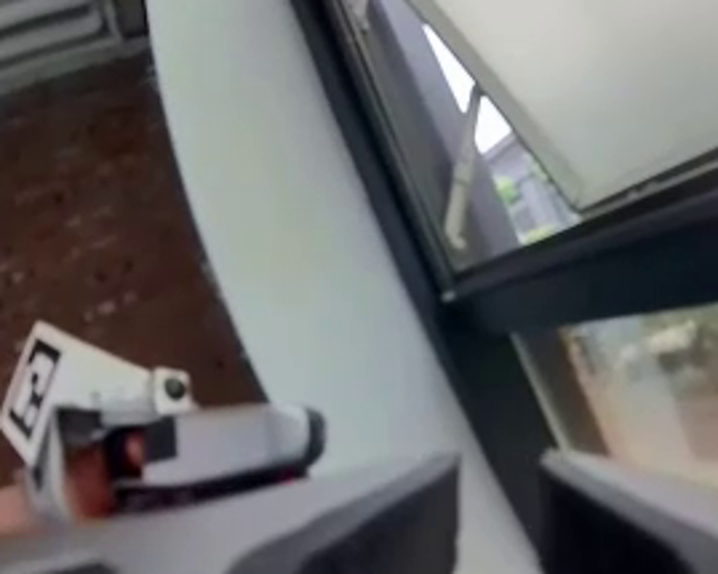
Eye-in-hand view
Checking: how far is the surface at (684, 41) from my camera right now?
Around 13.9 in.
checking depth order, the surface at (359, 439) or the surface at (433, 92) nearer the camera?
The surface at (359, 439).
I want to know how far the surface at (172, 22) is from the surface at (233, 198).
Around 12.7 in.
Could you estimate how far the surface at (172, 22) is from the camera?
Around 23.2 in.
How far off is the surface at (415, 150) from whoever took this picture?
Around 23.3 in.
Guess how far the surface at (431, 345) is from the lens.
Around 24.5 in.
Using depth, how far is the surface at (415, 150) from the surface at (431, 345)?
Around 11.9 in.
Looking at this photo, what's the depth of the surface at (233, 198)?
Around 22.9 in.
